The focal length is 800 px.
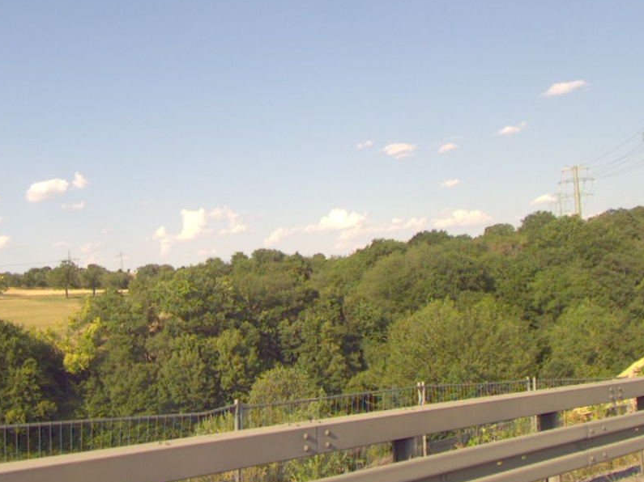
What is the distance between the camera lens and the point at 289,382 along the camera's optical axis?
5924 centimetres

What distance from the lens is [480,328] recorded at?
63.2 m

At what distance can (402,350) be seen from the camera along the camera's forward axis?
64.9 m

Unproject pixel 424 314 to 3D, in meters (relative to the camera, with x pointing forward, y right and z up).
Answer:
(65.21, 7.58, -5.59)

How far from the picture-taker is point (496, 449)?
946cm

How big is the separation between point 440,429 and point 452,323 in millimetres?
8402

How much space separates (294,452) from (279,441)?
232 centimetres

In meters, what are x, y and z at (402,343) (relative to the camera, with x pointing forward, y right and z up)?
(65.04, 5.96, -7.78)

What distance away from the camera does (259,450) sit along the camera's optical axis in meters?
53.0

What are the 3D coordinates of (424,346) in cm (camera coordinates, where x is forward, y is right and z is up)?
(6332, 739, -777)

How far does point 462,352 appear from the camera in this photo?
64.1 m

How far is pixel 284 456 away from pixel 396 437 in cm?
1135

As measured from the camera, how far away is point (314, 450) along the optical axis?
5352 cm

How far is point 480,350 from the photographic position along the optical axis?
6152 centimetres

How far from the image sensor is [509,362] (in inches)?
2399

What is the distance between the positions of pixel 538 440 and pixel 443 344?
52397mm
